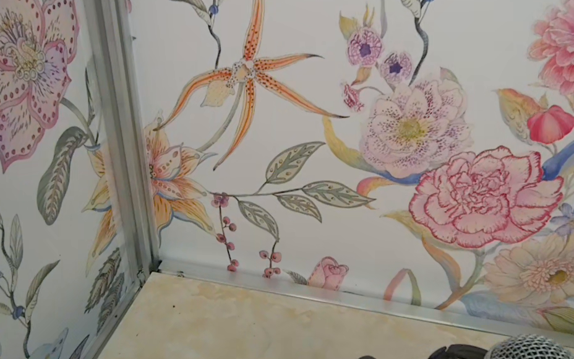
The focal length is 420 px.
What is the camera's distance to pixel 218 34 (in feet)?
1.54

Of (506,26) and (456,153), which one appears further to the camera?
(456,153)

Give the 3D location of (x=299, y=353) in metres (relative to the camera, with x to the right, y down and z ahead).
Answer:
(0.013, 0.191, 0.485)

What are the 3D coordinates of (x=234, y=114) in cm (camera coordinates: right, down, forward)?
(-6.6, -7.4, 50.8)

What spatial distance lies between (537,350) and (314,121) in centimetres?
32.6

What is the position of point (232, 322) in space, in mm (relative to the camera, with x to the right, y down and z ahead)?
(-69, 167, 517)

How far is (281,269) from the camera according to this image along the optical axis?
1.981 ft

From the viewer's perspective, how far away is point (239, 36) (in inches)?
18.31

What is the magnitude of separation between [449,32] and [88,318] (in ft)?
1.74

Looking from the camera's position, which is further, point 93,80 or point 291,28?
point 93,80

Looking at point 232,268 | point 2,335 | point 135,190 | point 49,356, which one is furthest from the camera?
point 232,268

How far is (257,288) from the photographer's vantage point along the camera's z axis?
1.901 ft

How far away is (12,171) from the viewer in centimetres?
38.5

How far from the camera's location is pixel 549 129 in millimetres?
445

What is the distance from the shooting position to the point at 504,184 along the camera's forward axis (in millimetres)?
481

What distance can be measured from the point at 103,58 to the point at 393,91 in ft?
1.09

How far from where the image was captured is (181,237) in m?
0.61

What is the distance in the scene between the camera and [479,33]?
418 millimetres

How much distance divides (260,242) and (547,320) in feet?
1.27

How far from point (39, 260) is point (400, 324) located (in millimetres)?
427

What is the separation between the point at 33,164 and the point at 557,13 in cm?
52.3

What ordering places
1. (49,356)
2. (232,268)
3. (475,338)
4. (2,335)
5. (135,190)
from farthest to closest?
(232,268) → (135,190) → (475,338) → (49,356) → (2,335)

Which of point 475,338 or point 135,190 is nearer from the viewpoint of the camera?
point 475,338
